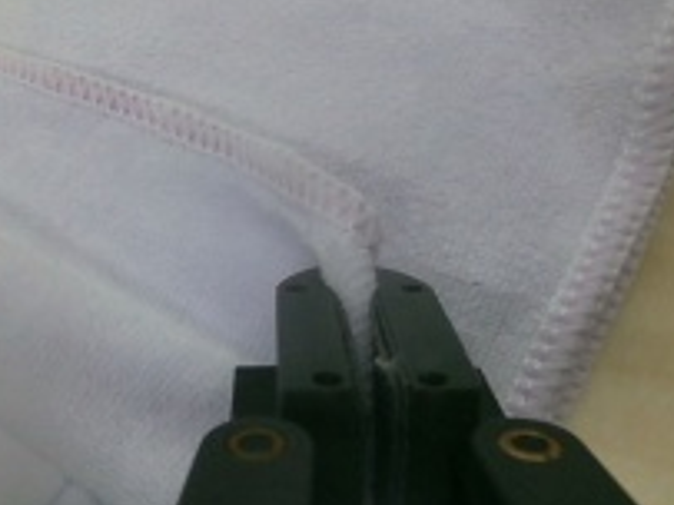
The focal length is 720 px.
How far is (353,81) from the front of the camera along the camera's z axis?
13.9cm

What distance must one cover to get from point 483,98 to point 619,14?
0.03 metres

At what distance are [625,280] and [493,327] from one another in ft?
0.06

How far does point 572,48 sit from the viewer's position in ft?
0.43

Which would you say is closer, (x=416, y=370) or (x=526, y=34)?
(x=416, y=370)

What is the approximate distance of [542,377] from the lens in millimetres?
96

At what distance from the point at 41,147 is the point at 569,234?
0.10 meters

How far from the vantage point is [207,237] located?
12.4cm

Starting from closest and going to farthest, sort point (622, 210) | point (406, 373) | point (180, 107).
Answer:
point (406, 373) → point (622, 210) → point (180, 107)

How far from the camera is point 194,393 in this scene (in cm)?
10.6

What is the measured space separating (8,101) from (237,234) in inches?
2.69

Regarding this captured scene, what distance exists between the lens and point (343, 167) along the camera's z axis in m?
0.13

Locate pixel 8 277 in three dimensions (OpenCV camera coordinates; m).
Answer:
(-0.059, 0.004, 0.125)

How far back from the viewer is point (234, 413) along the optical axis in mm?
80

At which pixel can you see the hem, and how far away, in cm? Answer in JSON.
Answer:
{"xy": [350, 244], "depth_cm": 10.7}

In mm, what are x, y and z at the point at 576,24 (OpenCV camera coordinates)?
(42, -40, 133)

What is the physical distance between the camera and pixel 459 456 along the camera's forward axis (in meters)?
0.07
